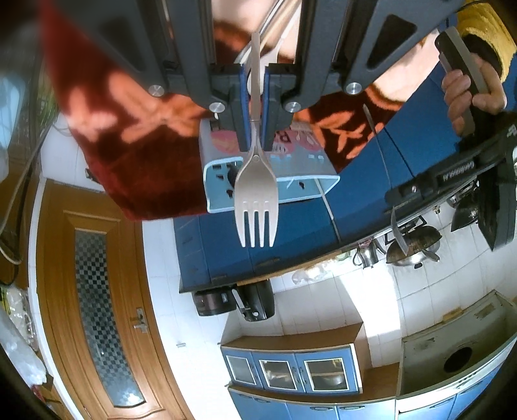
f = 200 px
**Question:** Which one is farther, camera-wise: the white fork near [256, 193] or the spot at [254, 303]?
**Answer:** The spot at [254, 303]

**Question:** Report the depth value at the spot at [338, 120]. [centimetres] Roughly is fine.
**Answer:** 32 cm

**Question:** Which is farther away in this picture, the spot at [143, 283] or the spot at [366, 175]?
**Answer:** The spot at [143, 283]

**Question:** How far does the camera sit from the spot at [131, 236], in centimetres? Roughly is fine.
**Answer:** 123 cm

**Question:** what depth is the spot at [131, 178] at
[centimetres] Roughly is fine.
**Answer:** 30 cm

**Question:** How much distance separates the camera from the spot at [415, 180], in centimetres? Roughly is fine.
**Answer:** 15 cm

